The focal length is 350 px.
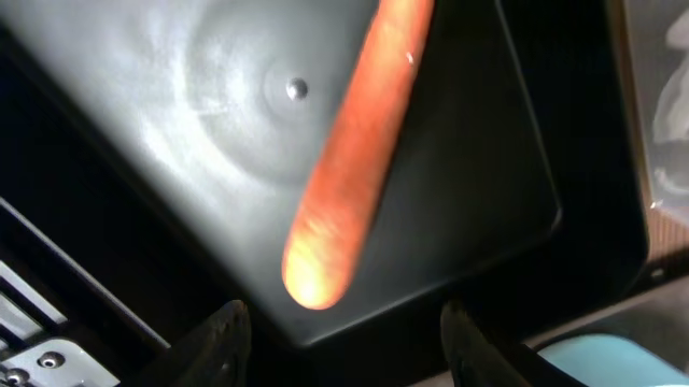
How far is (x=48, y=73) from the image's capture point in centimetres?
13.1

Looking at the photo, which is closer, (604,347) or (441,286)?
(441,286)

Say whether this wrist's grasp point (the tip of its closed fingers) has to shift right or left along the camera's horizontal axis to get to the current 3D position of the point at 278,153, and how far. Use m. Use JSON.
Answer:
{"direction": "left", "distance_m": 0.029}

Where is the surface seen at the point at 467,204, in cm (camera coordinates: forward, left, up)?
(16.8, -5.8, -0.5)

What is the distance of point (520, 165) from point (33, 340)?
0.766 ft

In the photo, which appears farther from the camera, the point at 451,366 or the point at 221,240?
the point at 221,240

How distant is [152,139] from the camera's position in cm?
14.4

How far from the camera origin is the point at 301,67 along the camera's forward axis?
137mm

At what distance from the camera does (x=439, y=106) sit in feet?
0.487

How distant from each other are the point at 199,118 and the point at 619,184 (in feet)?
0.547

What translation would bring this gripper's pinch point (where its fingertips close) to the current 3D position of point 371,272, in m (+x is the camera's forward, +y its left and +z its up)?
(0.086, -0.014, -0.007)

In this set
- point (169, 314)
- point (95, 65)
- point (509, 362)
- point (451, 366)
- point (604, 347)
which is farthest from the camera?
point (604, 347)

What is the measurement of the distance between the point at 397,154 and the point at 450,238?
5.3 centimetres

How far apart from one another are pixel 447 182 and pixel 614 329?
158 mm

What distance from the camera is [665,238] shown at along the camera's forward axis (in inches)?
7.44

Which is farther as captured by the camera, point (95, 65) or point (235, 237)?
point (235, 237)

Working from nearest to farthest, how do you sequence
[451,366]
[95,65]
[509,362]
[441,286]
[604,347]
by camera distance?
1. [509,362]
2. [451,366]
3. [95,65]
4. [441,286]
5. [604,347]

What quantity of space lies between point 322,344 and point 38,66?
0.583 ft

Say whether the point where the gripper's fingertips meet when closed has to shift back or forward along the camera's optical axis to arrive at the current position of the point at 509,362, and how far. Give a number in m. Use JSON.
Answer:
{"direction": "back", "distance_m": 0.034}

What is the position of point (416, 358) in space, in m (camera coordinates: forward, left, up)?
(0.165, -0.033, -0.078)

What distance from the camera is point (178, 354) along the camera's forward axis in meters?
0.063

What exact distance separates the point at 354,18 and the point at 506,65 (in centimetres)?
6.5

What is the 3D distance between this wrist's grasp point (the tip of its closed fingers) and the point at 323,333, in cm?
10.9

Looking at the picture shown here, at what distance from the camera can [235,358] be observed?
0.083m

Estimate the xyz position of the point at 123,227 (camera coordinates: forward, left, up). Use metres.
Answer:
(0.147, 0.095, -0.014)

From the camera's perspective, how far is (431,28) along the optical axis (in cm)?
13.5

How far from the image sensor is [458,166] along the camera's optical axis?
6.30 inches
